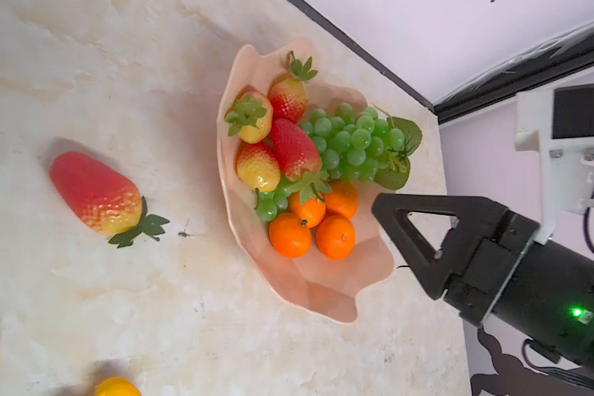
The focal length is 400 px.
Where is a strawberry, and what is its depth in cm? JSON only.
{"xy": [289, 88], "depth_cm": 36.6}
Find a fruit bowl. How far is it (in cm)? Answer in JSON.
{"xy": [316, 283], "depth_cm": 39.0}
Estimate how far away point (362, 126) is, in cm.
38.4
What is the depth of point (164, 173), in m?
0.32
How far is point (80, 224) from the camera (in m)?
0.27
